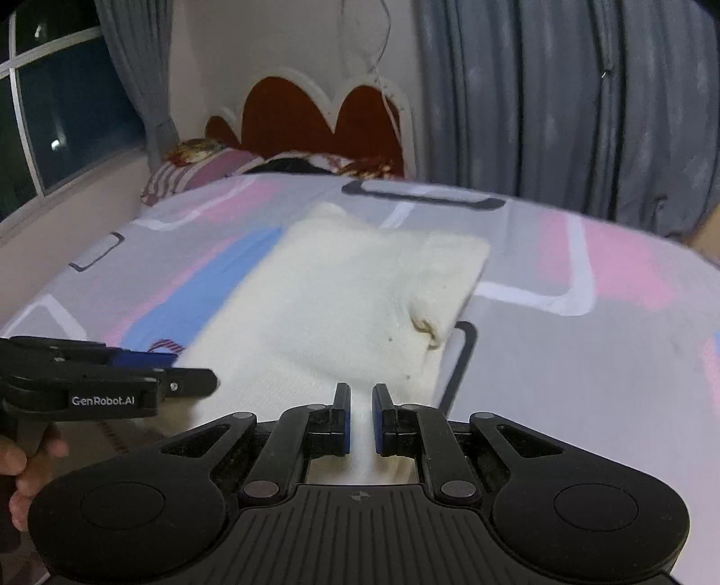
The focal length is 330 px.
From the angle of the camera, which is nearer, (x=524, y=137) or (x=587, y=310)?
(x=587, y=310)

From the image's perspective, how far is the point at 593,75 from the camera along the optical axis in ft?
2.35

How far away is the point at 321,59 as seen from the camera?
46.93 inches

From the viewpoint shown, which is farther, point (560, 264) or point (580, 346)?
point (560, 264)

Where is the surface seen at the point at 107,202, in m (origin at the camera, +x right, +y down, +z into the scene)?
(-1.437, -0.623, 1.420)

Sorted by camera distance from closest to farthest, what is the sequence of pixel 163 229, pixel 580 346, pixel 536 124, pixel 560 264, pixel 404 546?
pixel 404 546 → pixel 580 346 → pixel 560 264 → pixel 163 229 → pixel 536 124

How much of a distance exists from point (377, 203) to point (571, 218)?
229mm

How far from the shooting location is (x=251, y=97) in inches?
56.36

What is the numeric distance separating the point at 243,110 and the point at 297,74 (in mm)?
411

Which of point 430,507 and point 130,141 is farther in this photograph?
point 130,141

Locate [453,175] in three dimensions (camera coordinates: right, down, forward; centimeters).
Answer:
(36.3, -53.7, 119.5)

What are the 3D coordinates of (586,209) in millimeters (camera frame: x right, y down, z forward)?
(850, -389, 1011)

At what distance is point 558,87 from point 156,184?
180.5 cm

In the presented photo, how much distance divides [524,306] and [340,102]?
141.4 cm

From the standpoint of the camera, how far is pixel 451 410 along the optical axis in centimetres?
15.6

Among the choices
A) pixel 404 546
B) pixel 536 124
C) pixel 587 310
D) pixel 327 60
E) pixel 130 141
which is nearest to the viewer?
pixel 404 546

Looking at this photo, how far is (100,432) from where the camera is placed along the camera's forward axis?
0.16 meters

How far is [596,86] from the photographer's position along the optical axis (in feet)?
2.40

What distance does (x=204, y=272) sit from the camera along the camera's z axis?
0.30m

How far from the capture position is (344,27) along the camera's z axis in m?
1.06

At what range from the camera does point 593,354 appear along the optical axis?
167 millimetres

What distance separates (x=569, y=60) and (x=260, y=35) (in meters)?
1.43

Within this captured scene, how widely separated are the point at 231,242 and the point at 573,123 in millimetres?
1185
